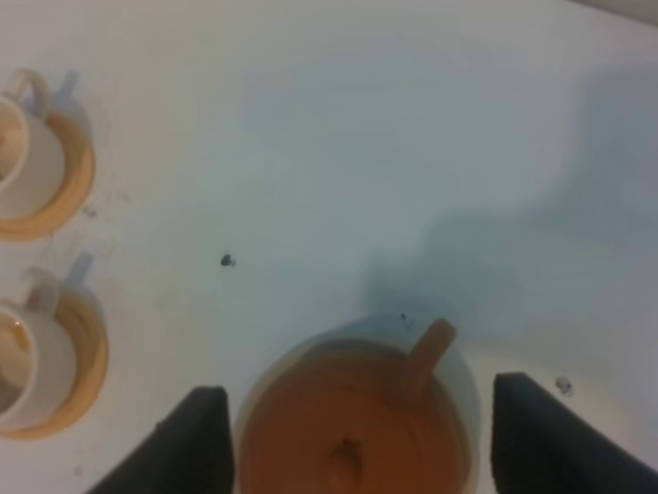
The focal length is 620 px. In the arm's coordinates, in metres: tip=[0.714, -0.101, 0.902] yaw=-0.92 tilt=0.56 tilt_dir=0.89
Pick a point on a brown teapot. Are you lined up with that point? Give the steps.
Brown teapot: at (357, 421)
Where the gripper would land: (388, 374)
Error right in the image ~ -0.012 m
Error up in the image ~ -0.017 m
Image right, in the arm's axes = (cos(yaw), sin(yaw)) = (cos(-0.92), sin(-0.92)) = (0.606, -0.796)
Image up, in the arm's axes = (-sin(yaw), cos(yaw)) = (0.796, 0.606)
Move = error right * image right + error up * image up = -0.012 * (0.606, -0.796) + (-0.017) * (0.796, 0.606) = (-0.021, -0.001) m
Target = tip + move = (0.714, -0.101) + (-0.021, -0.001) = (0.693, -0.102) m
Distance to move = sqrt((-0.021)**2 + (-0.001)**2) = 0.021 m
Lined up (within 0.02 m)? 0.021 >= 0.02, so no
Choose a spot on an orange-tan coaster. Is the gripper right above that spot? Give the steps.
Orange-tan coaster: at (33, 226)
Where the gripper would land: (388, 374)
Error right in the image ~ -0.181 m
Error up in the image ~ 0.075 m
Image right, in the arm's axes = (cos(yaw), sin(yaw)) = (cos(-0.92), sin(-0.92)) = (0.606, -0.796)
Image up, in the arm's axes = (-sin(yaw), cos(yaw)) = (0.796, 0.606)
Move = error right * image right + error up * image up = -0.181 * (0.606, -0.796) + 0.075 * (0.796, 0.606) = (-0.050, 0.190) m
Target = tip + move = (0.714, -0.101) + (-0.050, 0.190) = (0.664, 0.089) m
Distance to move = sqrt((-0.050)**2 + 0.190**2) = 0.196 m
Lined up (within 0.02 m)? 0.196 >= 0.02, so no
